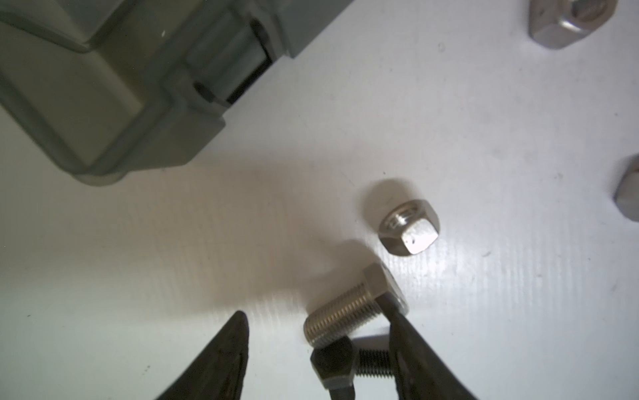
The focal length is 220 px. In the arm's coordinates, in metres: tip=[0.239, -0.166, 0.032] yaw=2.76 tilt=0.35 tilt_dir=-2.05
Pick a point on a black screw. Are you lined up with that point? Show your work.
Black screw: pixel (340, 364)
Going straight down, the gripper lands at: (317, 295)
Gap right in the image ≈ 0.011 m
Gap up in the image ≈ -0.025 m
Image right, in the arm's axes = (cos(yaw), sin(yaw)) = (cos(2.76), sin(2.76)) = (-0.928, 0.372)
Image up, in the arm's axes = (-sin(yaw), cos(yaw)) = (-0.372, -0.928)
Move = gap right * image right + gap up * image up = 0.011 * (-0.928, 0.372) + (-0.025) * (-0.372, -0.928) = (-0.001, 0.027) m
Goal = tip + move = (0.239, -0.166) + (-0.001, 0.027) = (0.238, -0.139) m
Length of the move = sqrt((-0.001)^2 + 0.027^2) = 0.027 m
Lined up (within 0.02 m)? 0.027 >= 0.02, so no
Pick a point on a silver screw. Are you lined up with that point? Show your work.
Silver screw: pixel (340, 312)
Going straight down, the gripper lands at: (317, 295)
Gap right in the image ≈ 0.011 m
Gap up in the image ≈ -0.004 m
Image right, in the arm's axes = (cos(yaw), sin(yaw)) = (cos(2.76), sin(2.76)) = (-0.928, 0.372)
Image up, in the arm's axes = (-sin(yaw), cos(yaw)) = (-0.372, -0.928)
Move = gap right * image right + gap up * image up = 0.011 * (-0.928, 0.372) + (-0.004) * (-0.372, -0.928) = (-0.009, 0.008) m
Goal = tip + move = (0.239, -0.166) + (-0.009, 0.008) = (0.230, -0.158) m
Length of the move = sqrt((-0.009)^2 + 0.008^2) = 0.012 m
Lined up (within 0.02 m)? 0.012 < 0.02, so yes
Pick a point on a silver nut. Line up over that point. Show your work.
Silver nut: pixel (410, 225)
Going straight down, the gripper lands at: (317, 295)
Gap right in the image ≈ 0.036 m
Gap up in the image ≈ 0.041 m
Image right, in the arm's axes = (cos(yaw), sin(yaw)) = (cos(2.76), sin(2.76)) = (-0.928, 0.372)
Image up, in the arm's axes = (-sin(yaw), cos(yaw)) = (-0.372, -0.928)
Move = gap right * image right + gap up * image up = 0.036 * (-0.928, 0.372) + 0.041 * (-0.372, -0.928) = (-0.049, -0.025) m
Goal = tip + move = (0.239, -0.166) + (-0.049, -0.025) = (0.190, -0.191) m
Length of the move = sqrt((-0.049)^2 + (-0.025)^2) = 0.055 m
Lined up already (within 0.02 m)? 0.055 >= 0.02, so no
